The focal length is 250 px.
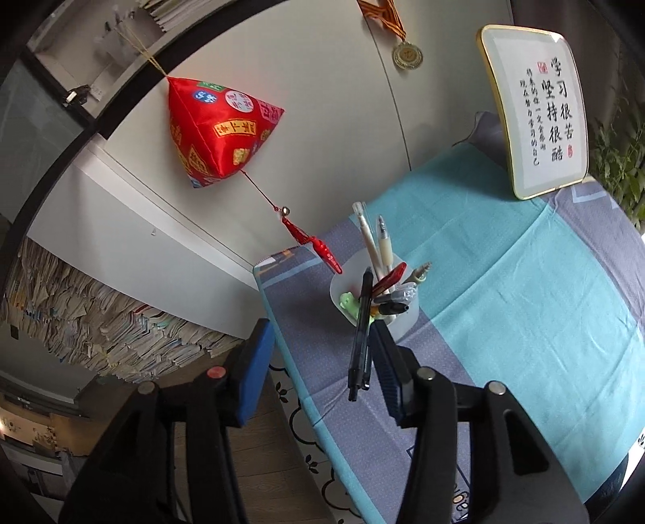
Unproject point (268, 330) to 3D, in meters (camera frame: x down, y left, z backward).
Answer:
(0.031, 0.025, -0.107)

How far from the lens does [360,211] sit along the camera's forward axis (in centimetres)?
20.1

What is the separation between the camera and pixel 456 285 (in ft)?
0.854

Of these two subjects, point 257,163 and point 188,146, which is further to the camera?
point 257,163

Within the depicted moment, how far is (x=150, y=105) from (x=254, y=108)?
18.8 cm

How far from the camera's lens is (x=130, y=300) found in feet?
1.908

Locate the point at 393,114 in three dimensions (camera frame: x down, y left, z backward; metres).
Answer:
(-0.335, -0.157, -0.469)

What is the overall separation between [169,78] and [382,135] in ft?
1.497

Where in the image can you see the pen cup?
(402, 324)

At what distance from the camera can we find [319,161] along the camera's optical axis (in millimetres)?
502

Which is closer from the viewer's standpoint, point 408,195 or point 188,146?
point 188,146

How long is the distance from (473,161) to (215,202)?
1.618 feet

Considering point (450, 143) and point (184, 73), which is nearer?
point (184, 73)

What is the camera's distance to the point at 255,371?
8.4cm

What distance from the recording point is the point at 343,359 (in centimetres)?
27.5

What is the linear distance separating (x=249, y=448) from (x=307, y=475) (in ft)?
0.874

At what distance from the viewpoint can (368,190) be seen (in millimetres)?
627

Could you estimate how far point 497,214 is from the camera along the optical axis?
0.271 m
